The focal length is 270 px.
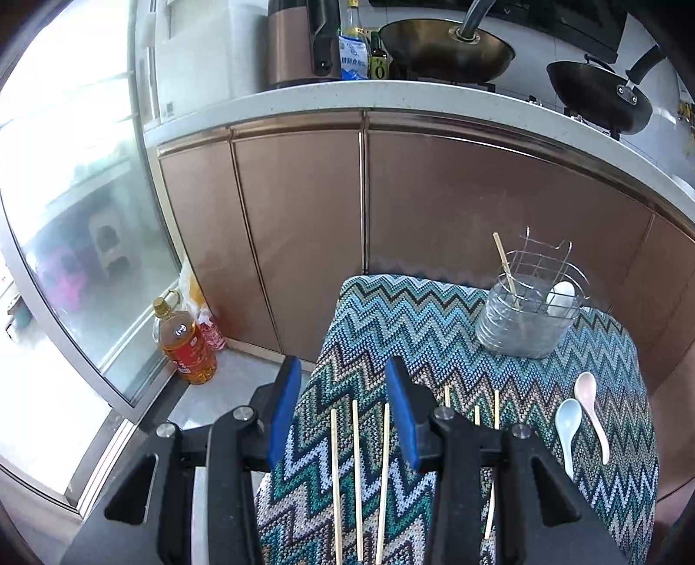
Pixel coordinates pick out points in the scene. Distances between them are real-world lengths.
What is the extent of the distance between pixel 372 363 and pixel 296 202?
1.026 ft

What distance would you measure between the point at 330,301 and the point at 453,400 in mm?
369

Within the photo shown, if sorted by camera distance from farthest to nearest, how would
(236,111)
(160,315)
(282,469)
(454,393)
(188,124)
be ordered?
(160,315)
(188,124)
(236,111)
(454,393)
(282,469)

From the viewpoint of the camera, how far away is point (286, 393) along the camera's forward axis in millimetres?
92

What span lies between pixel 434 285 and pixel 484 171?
217mm

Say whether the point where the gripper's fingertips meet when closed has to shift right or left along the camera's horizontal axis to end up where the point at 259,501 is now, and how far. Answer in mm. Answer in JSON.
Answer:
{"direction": "left", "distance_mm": 87}

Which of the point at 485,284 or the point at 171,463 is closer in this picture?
the point at 171,463

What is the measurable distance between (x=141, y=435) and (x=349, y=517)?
912 mm

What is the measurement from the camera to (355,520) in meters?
0.191

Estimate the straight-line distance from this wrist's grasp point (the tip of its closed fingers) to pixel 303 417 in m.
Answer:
0.193

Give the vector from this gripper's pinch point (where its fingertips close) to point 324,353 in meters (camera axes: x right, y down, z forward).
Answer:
(-0.026, 0.046, 0.222)

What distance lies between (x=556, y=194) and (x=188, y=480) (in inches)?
19.51

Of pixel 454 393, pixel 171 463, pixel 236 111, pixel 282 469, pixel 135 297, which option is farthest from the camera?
pixel 135 297

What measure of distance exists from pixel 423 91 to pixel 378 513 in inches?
19.91

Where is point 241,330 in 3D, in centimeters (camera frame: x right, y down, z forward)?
(-33.7, 12.5, 82.5)

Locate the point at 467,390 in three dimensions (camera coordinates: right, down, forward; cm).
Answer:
(15.8, 12.4, 30.0)

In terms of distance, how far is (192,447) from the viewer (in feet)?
0.209

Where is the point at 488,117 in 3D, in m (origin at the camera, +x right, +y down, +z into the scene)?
(0.198, -0.241, 0.267)

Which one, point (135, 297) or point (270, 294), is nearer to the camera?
point (270, 294)

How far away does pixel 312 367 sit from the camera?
32.13 inches

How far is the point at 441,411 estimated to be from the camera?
0.252 feet

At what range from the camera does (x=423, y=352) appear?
35.1cm

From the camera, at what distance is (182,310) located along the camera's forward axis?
72.5cm

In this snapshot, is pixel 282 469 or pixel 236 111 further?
pixel 236 111

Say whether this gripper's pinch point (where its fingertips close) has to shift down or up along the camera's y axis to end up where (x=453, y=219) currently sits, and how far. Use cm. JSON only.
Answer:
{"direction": "up", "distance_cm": 15.3}

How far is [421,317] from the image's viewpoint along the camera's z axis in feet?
1.319

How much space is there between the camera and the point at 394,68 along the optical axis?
0.587 metres
